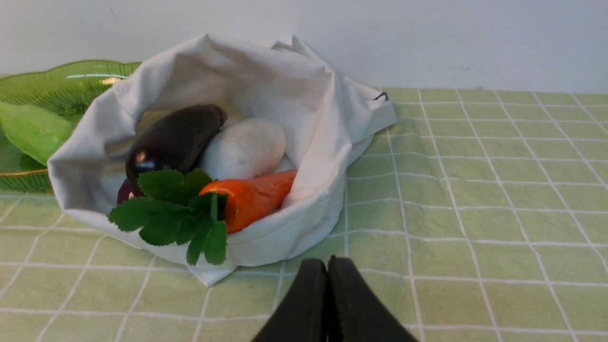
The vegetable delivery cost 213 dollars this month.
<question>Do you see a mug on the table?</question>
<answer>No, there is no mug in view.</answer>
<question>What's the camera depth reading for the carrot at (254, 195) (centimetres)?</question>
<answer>30.2 cm</answer>
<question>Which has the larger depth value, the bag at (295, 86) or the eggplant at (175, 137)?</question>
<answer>the bag</answer>
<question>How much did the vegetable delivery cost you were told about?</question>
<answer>213 dollars</answer>
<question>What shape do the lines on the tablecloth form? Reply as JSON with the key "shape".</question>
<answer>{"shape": "grid of squares"}</answer>
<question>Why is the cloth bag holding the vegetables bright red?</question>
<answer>The cloth bag isn't red; it is white.</answer>
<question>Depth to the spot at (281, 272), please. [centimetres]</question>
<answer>33.9 cm</answer>
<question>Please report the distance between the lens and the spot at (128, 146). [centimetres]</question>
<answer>33.8 cm</answer>
